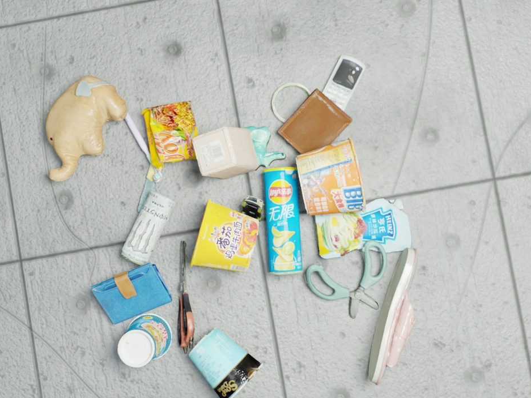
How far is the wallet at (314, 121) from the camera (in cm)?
105.6
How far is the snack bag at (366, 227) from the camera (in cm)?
105.7
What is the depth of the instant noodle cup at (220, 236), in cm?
102.0
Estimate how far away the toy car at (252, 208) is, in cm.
103.8
